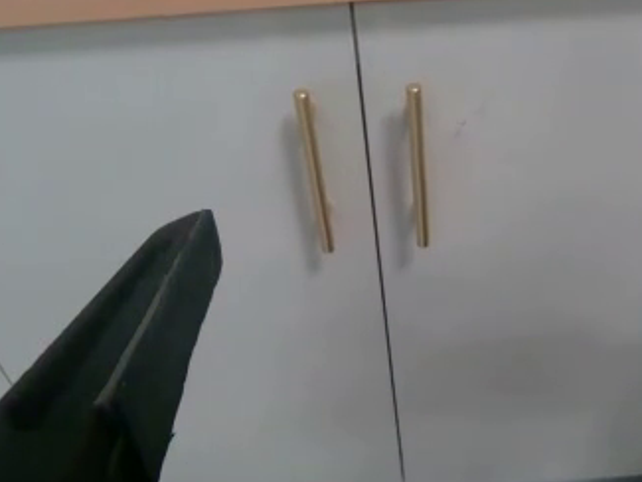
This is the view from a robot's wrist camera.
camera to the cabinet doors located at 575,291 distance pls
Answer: 64 cm
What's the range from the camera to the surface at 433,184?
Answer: 57 cm
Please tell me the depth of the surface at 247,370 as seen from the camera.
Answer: 75 cm
